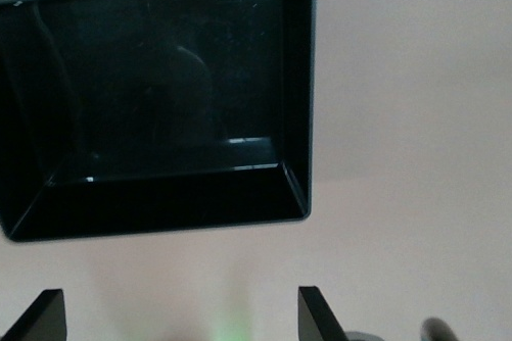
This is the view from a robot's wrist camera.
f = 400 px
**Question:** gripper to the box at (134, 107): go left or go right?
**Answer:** The answer is left.

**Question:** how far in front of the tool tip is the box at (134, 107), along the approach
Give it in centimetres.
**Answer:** 30.4 centimetres along the approach axis.

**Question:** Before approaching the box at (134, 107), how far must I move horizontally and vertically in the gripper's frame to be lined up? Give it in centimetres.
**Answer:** Move the gripper 7.1 centimetres left and 7.4 centimetres up.

